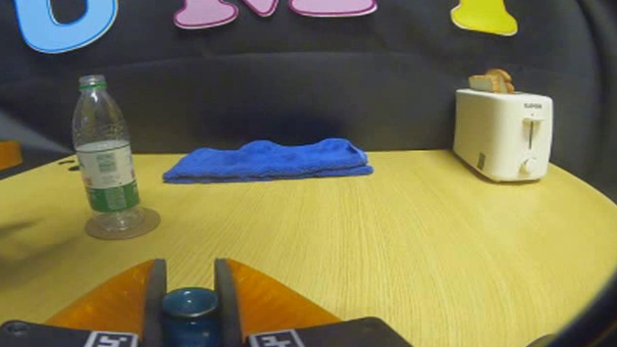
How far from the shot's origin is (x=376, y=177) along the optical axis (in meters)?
0.519

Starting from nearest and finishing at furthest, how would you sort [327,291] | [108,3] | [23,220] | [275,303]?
1. [275,303]
2. [327,291]
3. [23,220]
4. [108,3]

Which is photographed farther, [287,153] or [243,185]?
[287,153]

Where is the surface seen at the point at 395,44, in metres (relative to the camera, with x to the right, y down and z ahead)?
(0.184, -0.258, 0.532)

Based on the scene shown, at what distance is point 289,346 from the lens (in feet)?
0.239

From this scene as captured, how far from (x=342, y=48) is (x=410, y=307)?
0.482 m

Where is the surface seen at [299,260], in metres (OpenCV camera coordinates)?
(-0.004, 0.097, 0.303)

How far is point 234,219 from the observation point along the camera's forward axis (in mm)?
386

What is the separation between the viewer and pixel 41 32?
444mm

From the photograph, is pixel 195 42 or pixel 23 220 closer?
pixel 23 220

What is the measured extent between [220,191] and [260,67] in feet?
0.898

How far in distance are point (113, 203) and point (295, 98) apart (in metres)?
0.398

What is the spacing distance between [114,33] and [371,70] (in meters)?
0.522

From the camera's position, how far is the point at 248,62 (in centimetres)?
54.4

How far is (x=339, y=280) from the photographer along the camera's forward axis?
0.271 m

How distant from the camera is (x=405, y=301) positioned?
23.9 cm

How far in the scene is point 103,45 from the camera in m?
0.492

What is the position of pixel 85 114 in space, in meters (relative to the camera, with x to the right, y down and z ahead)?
(-0.235, -0.073, 0.268)

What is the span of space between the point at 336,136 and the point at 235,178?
235 mm

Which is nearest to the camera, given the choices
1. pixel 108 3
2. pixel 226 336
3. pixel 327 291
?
pixel 226 336

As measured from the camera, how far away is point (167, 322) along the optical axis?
0.091 meters

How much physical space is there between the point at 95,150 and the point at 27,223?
20.2 centimetres
